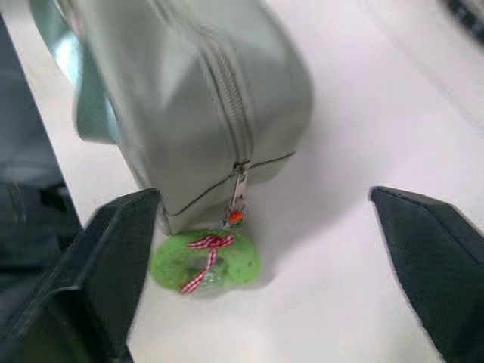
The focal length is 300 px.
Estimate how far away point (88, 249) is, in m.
0.063
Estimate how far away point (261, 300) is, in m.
0.226
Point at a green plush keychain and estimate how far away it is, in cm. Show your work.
Pixel: (178, 261)
Edge pixels: (200, 231), (208, 287)
Apparent size = sqrt((208 - 200)^2 + (287 - 231)^2) = 57 px
True size ≈ 4.1 cm
Depth = focal length * true size / apparent size = 300 * 4.1 / 57 = 21.6 cm
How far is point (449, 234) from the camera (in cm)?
6.7
